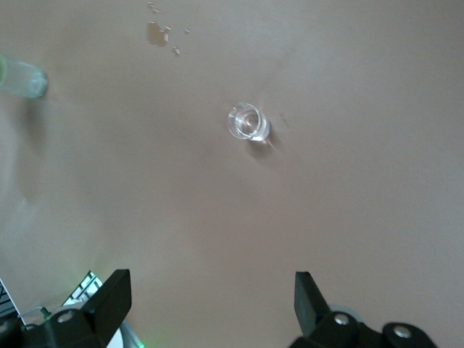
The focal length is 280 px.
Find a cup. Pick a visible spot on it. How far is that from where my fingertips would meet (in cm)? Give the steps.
Where the fingertips would meet: pixel (215, 277), depth ≈ 16.4 cm
Cup: pixel (22, 79), depth ≈ 58.1 cm
Ahead = object depth - fingertip depth = 58.1 - 16.4 = 41.7 cm
Right of the fingertips ≈ -43.2 cm
Down from the fingertips ≈ -26.0 cm
Total distance = √(ahead² + right² + down²) = √(41.7² + (-43.2)² + (-26.0)²) = 65.4 cm
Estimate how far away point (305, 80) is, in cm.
41.1
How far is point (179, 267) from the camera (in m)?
0.498
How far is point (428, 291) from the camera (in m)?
0.355
